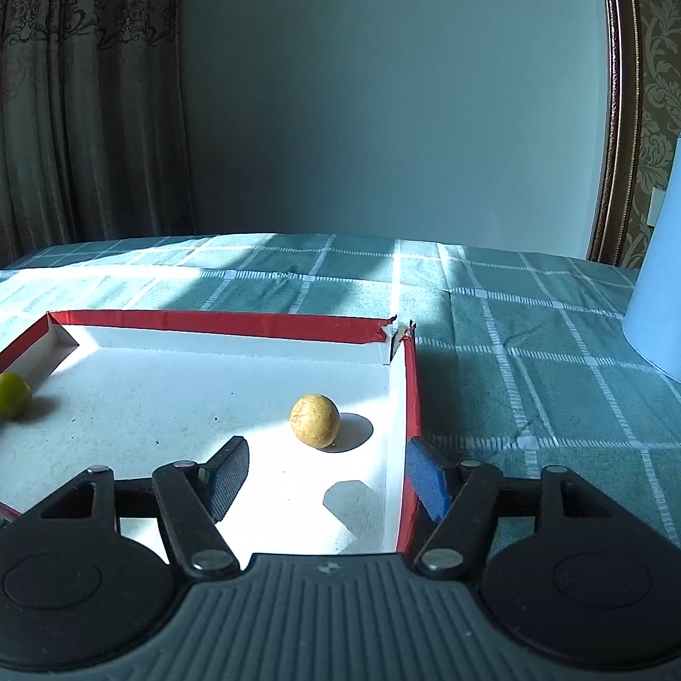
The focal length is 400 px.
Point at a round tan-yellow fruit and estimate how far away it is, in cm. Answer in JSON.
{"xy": [316, 421], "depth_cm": 21.1}
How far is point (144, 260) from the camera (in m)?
0.499
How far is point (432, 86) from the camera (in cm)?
78.8
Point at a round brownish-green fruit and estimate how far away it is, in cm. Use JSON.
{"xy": [9, 390], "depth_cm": 22.1}
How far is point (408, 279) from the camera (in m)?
0.425
